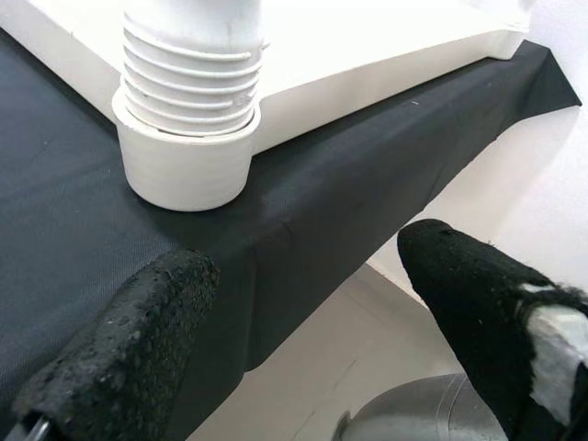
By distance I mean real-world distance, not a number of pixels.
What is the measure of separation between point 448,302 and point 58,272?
0.130 metres

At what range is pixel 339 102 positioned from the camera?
250 mm

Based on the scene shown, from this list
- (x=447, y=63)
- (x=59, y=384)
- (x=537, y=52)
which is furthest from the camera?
(x=537, y=52)

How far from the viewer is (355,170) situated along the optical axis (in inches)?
9.03

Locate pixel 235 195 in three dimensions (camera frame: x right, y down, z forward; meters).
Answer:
(-0.029, -0.014, 0.176)

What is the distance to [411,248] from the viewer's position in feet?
0.316

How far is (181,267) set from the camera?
0.272ft

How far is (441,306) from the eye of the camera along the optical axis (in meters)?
0.083

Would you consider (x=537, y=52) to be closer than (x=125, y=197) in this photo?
No

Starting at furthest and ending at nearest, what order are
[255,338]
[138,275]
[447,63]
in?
[447,63]
[255,338]
[138,275]

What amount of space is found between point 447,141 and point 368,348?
0.690m

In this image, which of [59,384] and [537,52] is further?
[537,52]

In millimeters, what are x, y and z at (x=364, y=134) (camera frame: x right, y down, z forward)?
(46, -62, 254)

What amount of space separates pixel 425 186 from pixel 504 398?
29.4cm

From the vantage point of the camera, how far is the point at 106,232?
0.489 feet

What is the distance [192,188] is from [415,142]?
19.1 cm

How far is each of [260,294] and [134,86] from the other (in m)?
0.114

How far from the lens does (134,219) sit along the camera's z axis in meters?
0.158

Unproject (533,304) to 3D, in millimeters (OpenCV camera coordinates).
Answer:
(39, 13, 60)

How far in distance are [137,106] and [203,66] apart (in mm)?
31

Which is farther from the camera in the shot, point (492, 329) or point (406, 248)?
point (406, 248)

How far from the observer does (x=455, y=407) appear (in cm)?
28.9

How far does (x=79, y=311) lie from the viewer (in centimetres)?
12.4
